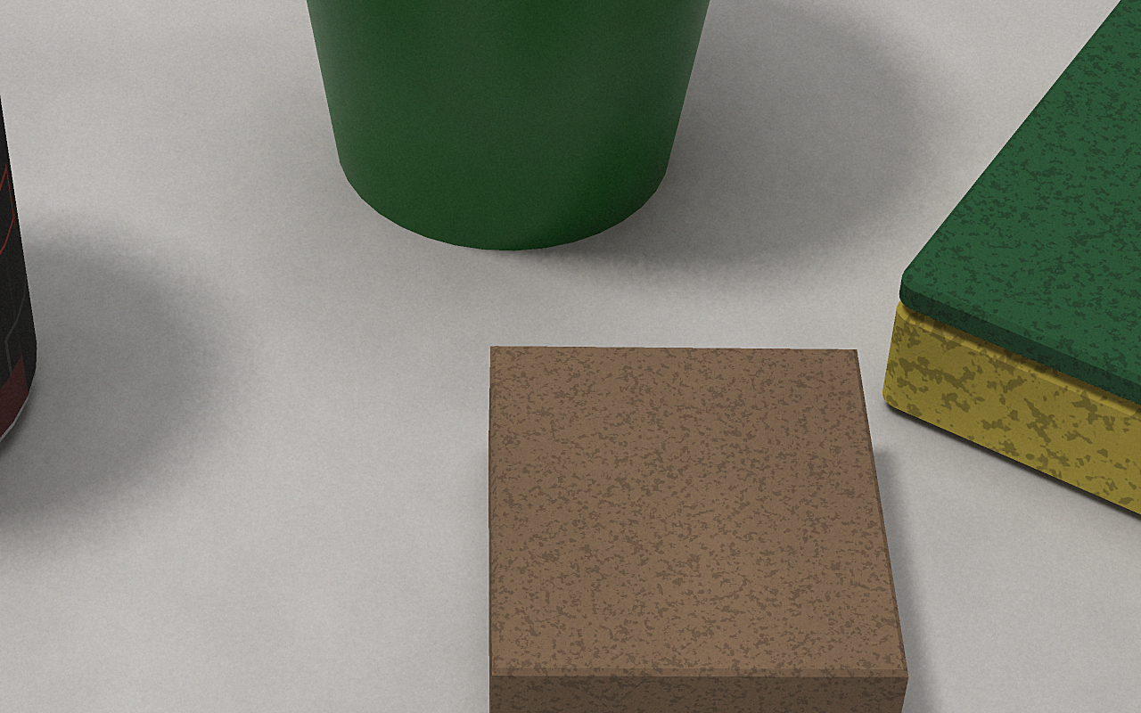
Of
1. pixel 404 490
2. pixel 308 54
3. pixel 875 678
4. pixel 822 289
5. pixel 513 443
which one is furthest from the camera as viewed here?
pixel 308 54

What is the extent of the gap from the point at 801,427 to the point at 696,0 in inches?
3.39

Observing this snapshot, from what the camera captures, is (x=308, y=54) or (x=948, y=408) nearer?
(x=948, y=408)

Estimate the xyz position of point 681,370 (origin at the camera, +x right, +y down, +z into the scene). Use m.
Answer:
(0.018, 0.002, 0.408)

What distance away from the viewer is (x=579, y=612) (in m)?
0.37

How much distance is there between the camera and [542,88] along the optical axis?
434 millimetres

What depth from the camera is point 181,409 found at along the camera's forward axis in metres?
0.43

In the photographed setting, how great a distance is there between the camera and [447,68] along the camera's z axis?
43.1 cm

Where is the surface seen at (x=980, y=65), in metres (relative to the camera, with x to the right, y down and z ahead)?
(0.083, -0.059, 0.512)

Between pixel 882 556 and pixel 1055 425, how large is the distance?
54mm

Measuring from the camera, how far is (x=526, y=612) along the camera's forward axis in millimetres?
370

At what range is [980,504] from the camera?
0.42 metres

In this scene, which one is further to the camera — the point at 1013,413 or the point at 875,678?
the point at 1013,413

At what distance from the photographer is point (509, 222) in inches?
18.09

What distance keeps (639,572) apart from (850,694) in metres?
0.04

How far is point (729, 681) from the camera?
1.195 ft

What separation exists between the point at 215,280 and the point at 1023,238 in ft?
0.47

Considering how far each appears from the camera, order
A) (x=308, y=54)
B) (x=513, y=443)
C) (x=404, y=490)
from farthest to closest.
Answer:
(x=308, y=54) → (x=404, y=490) → (x=513, y=443)

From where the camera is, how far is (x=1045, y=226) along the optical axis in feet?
1.41

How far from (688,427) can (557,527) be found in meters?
0.03

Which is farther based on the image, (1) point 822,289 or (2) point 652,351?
(1) point 822,289

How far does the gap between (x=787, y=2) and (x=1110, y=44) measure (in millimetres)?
81

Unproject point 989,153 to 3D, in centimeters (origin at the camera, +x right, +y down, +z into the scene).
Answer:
(8.1, -3.9, 49.1)
